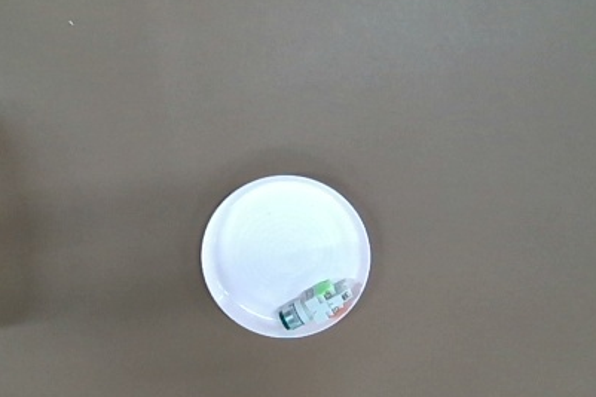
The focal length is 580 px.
What does the white plate at (284, 234) measure across?
a: 0.519 m
b: 0.185 m
c: 0.871 m
d: 0.310 m
Answer: b
From where this photo was taken, how far away is the white plate at (284, 234)?
a: 1.117 m
b: 0.638 m
Answer: b
